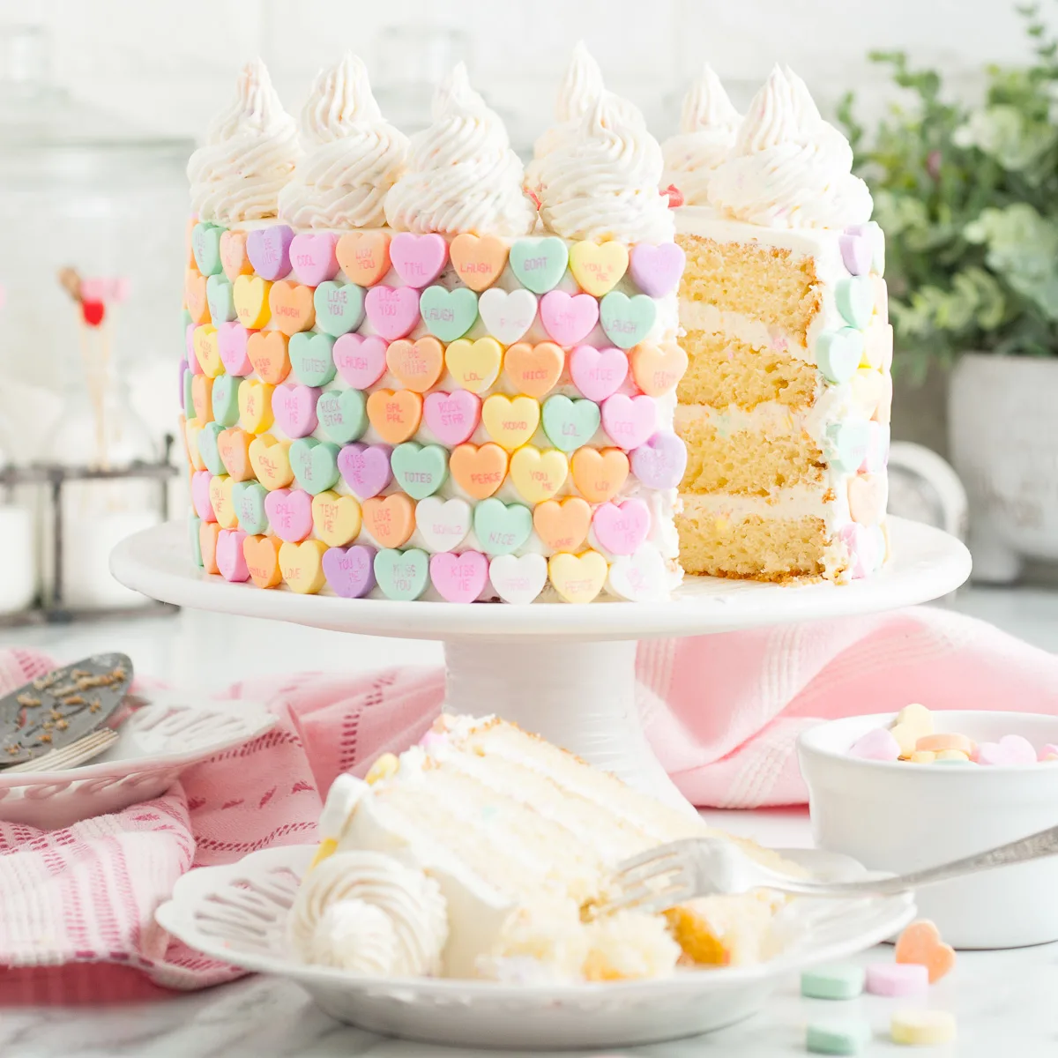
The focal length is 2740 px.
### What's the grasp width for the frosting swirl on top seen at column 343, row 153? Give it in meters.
0.031 meters.

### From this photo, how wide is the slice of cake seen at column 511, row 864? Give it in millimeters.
59 millimeters.

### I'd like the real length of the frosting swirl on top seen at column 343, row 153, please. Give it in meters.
0.050 meters.

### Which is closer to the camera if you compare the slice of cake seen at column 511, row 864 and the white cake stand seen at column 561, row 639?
The slice of cake.

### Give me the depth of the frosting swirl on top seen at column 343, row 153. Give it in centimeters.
79.9 centimeters.

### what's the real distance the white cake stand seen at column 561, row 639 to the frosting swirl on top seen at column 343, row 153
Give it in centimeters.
15.6 centimeters.

